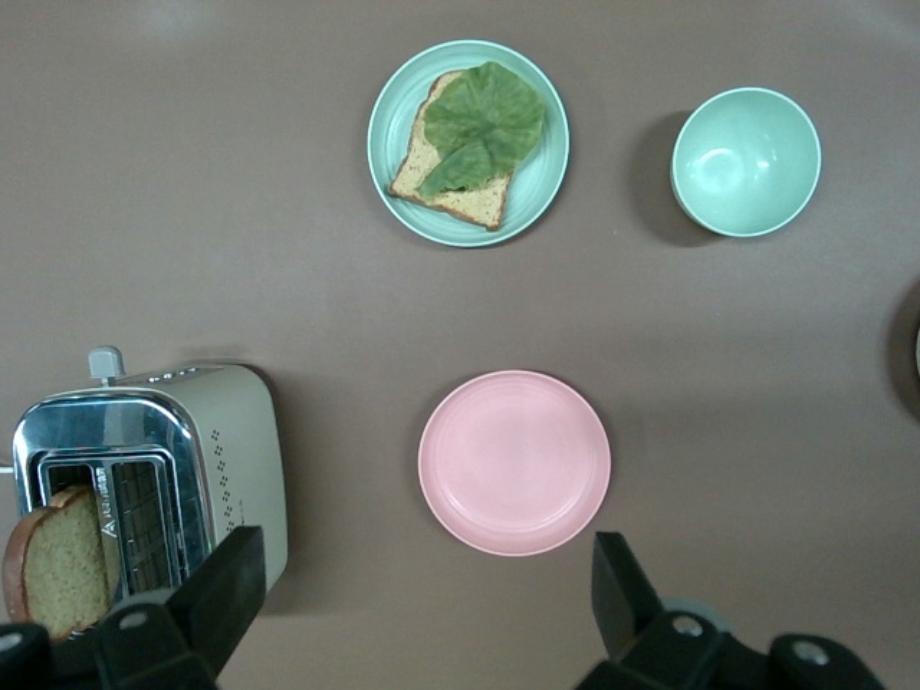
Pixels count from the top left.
Question: What's the distance from my viewpoint to the bread slice at pixel column 480, row 207 in cm?
Answer: 54.9 centimetres

Question: How far should the hand move laterally to line up with the bread slice at pixel column 480, row 207 in cm?
Answer: 2.6 centimetres to the right

